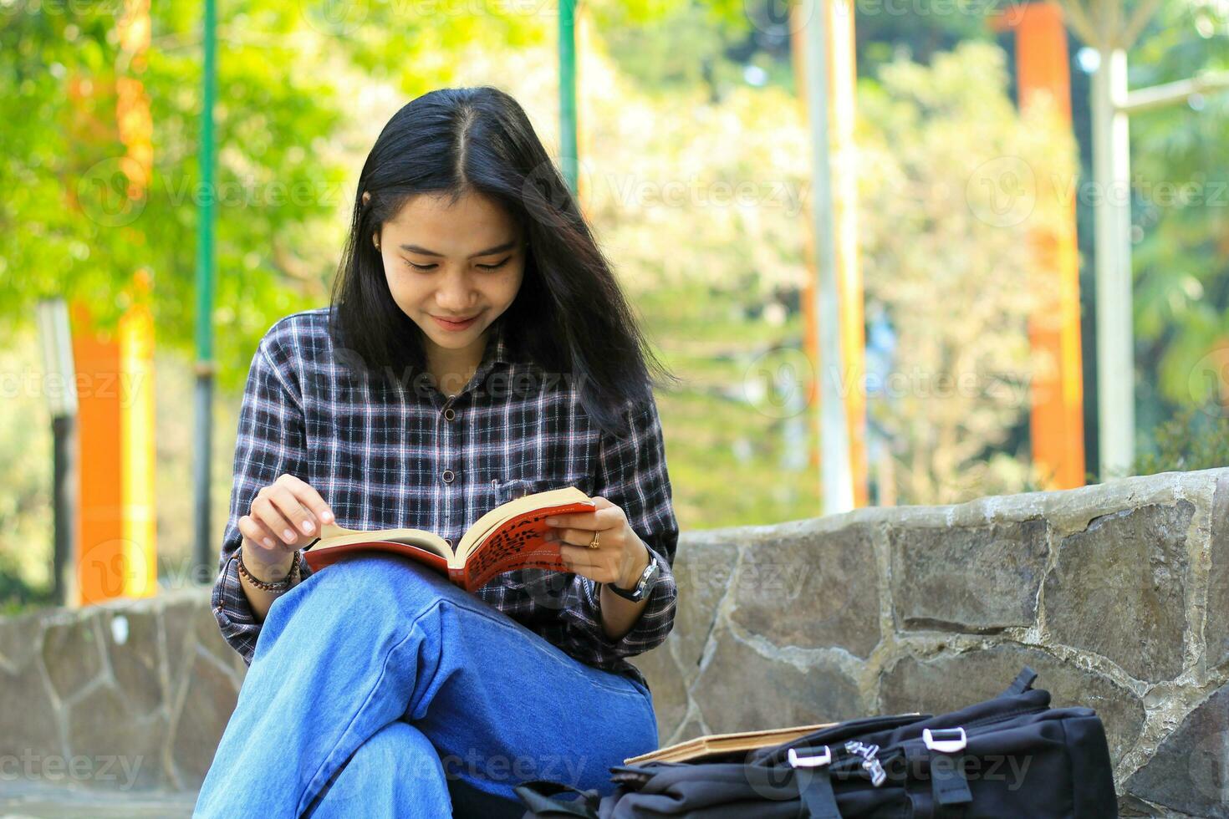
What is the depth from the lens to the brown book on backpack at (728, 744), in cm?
327.4
